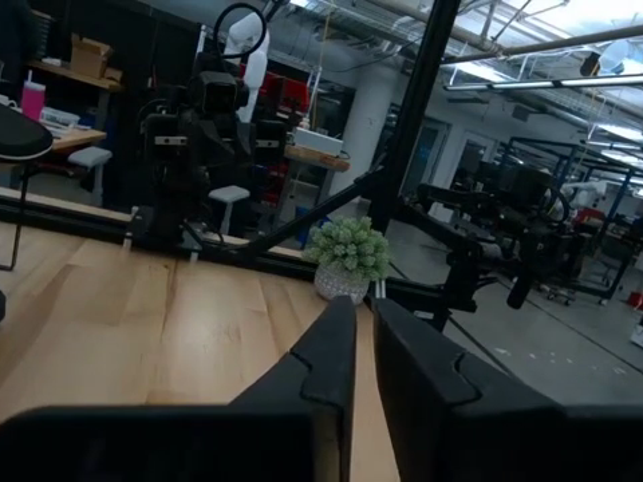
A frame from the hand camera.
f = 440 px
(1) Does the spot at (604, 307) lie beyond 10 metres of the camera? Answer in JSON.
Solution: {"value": false}
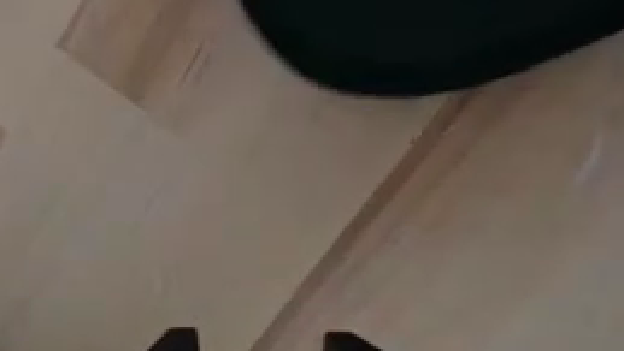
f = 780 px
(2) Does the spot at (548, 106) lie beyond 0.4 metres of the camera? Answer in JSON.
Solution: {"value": false}
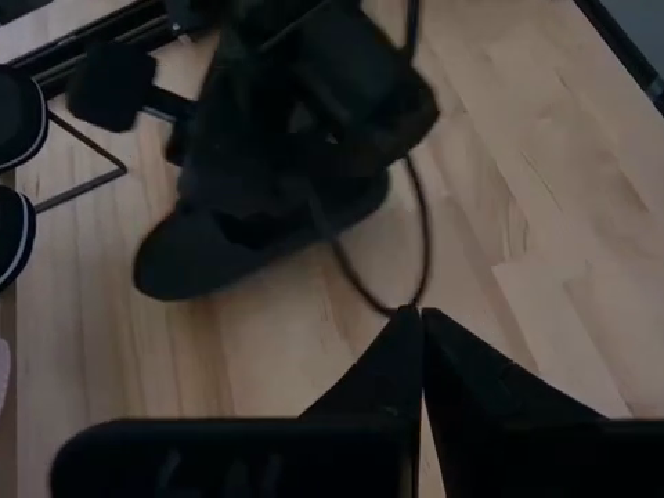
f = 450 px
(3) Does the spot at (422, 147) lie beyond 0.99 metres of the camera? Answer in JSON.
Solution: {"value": false}
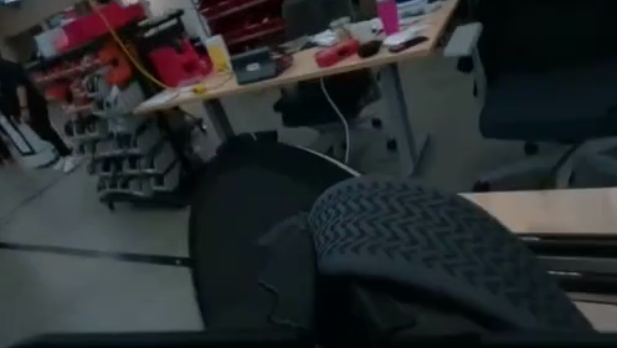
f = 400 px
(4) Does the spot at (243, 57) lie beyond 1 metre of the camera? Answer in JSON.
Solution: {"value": true}
